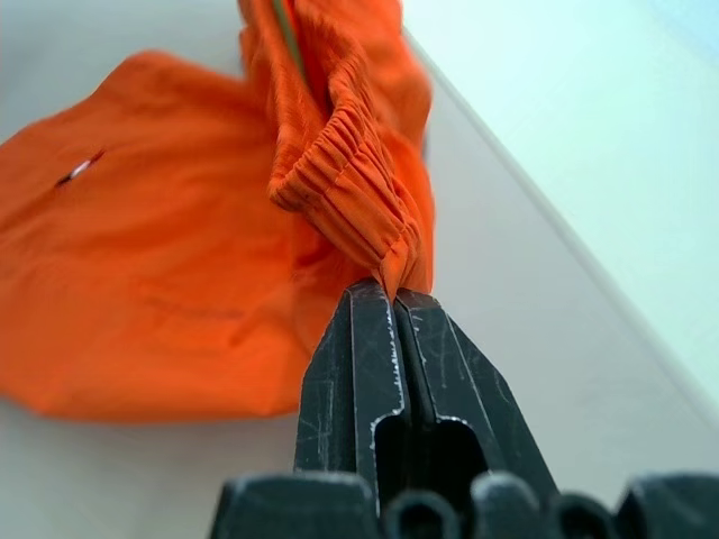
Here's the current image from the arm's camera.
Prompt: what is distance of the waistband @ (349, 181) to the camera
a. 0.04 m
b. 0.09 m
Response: b

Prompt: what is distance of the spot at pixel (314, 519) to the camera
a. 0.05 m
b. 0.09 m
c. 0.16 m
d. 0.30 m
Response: a

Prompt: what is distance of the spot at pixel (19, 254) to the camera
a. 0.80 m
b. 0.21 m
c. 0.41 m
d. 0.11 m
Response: b

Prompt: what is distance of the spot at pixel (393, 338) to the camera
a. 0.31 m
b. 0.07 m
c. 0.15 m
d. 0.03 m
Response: b

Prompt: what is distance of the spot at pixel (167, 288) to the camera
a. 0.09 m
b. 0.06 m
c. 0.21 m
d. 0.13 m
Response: c

